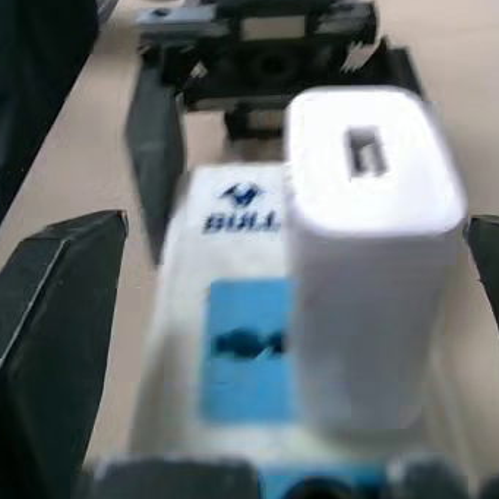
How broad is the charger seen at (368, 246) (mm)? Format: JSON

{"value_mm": 24}

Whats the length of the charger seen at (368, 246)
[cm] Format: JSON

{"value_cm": 5.9}

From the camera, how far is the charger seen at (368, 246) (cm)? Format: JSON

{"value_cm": 7.9}

